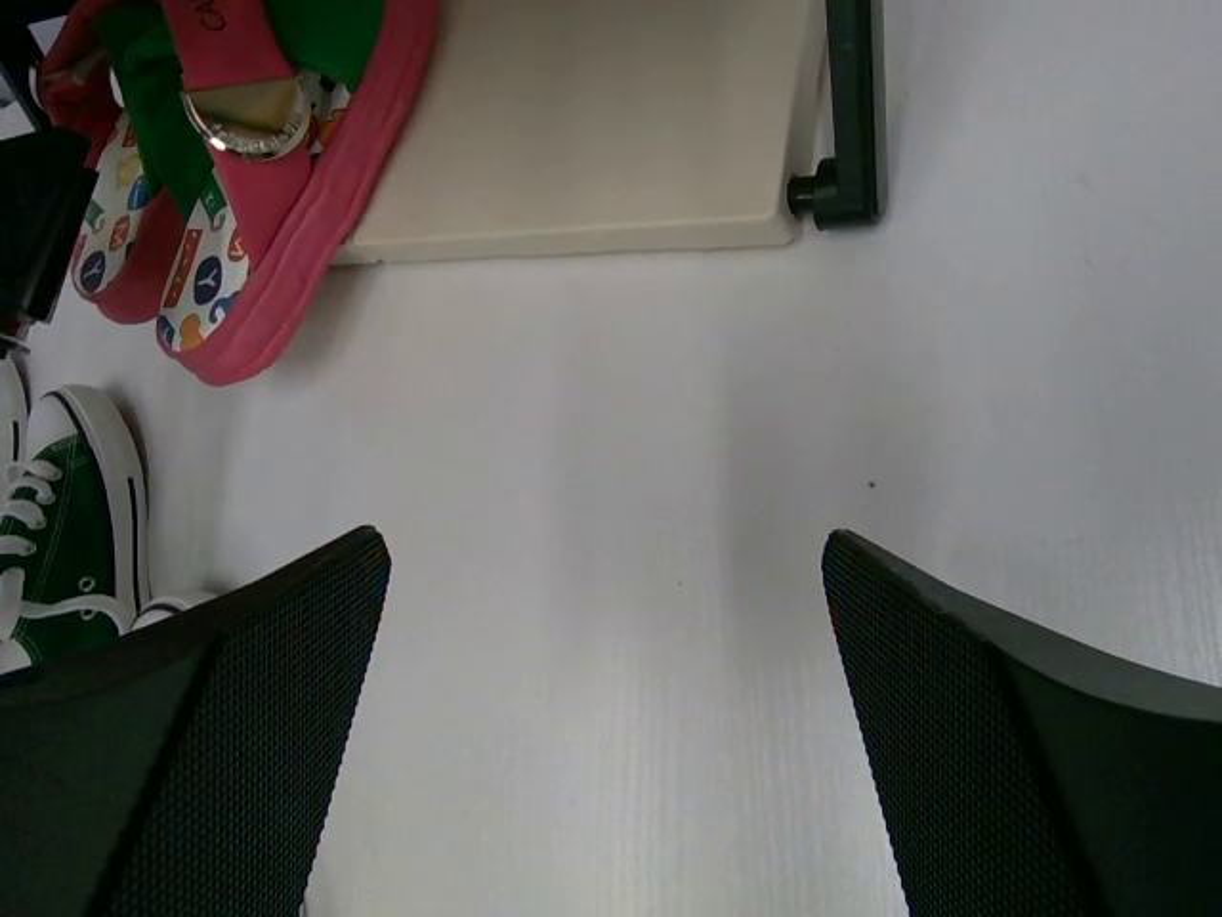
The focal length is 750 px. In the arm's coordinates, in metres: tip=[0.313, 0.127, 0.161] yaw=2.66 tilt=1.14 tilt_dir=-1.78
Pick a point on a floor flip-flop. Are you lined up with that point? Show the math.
Floor flip-flop: at (125, 249)
Going straight down, the gripper lands at: (807, 575)
Error right in the picture ≈ -0.358 m
Error up in the picture ≈ 0.183 m
Picture right, in the arm's axes = (cos(yaw), sin(yaw)) = (cos(2.66), sin(2.66)) = (-0.886, 0.463)
Picture up, in the arm's axes = (-sin(yaw), cos(yaw)) = (-0.463, -0.886)
Move = error right * picture right + error up * picture up = -0.358 * (-0.886, 0.463) + 0.183 * (-0.463, -0.886) = (0.232, -0.328) m
Goal = tip + move = (0.313, 0.127) + (0.232, -0.328) = (0.545, -0.201) m
Length of the move = sqrt(0.232^2 + (-0.328)^2) = 0.402 m
Lined up (within 0.02 m)? 0.402 >= 0.02, so no
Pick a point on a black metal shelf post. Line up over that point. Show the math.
Black metal shelf post: at (846, 190)
Going straight down, the gripper lands at: (807, 575)
Error right in the picture ≈ 0.028 m
Error up in the picture ≈ 0.133 m
Picture right, in the arm's axes = (cos(yaw), sin(yaw)) = (cos(2.66), sin(2.66)) = (-0.886, 0.463)
Picture up, in the arm's axes = (-sin(yaw), cos(yaw)) = (-0.463, -0.886)
Move = error right * picture right + error up * picture up = 0.028 * (-0.886, 0.463) + 0.133 * (-0.463, -0.886) = (-0.086, -0.105) m
Goal = tip + move = (0.313, 0.127) + (-0.086, -0.105) = (0.227, 0.022) m
Length of the move = sqrt((-0.086)^2 + (-0.105)^2) = 0.136 m
Lined up to begin with (within 0.02 m)? 0.136 >= 0.02, so no
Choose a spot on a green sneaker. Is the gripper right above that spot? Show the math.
Green sneaker: at (73, 564)
Going straight down, the gripper lands at: (807, 575)
Error right in the picture ≈ -0.421 m
Error up in the picture ≈ 0.008 m
Picture right, in the arm's axes = (cos(yaw), sin(yaw)) = (cos(2.66), sin(2.66)) = (-0.886, 0.463)
Picture up, in the arm's axes = (-sin(yaw), cos(yaw)) = (-0.463, -0.886)
Move = error right * picture right + error up * picture up = -0.421 * (-0.886, 0.463) + 0.008 * (-0.463, -0.886) = (0.369, -0.202) m
Goal = tip + move = (0.313, 0.127) + (0.369, -0.202) = (0.682, -0.075) m
Length of the move = sqrt(0.369^2 + (-0.202)^2) = 0.421 m
Lined up (within 0.02 m)? 0.421 >= 0.02, so no
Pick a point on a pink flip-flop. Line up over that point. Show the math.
Pink flip-flop: at (270, 220)
Going straight down, the gripper lands at: (807, 575)
Error right in the picture ≈ -0.231 m
Error up in the picture ≈ 0.167 m
Picture right, in the arm's axes = (cos(yaw), sin(yaw)) = (cos(2.66), sin(2.66)) = (-0.886, 0.463)
Picture up, in the arm's axes = (-sin(yaw), cos(yaw)) = (-0.463, -0.886)
Move = error right * picture right + error up * picture up = -0.231 * (-0.886, 0.463) + 0.167 * (-0.463, -0.886) = (0.127, -0.255) m
Goal = tip + move = (0.313, 0.127) + (0.127, -0.255) = (0.440, -0.128) m
Length of the move = sqrt(0.127^2 + (-0.255)^2) = 0.285 m
Lined up to begin with (within 0.02 m)? 0.285 >= 0.02, so no
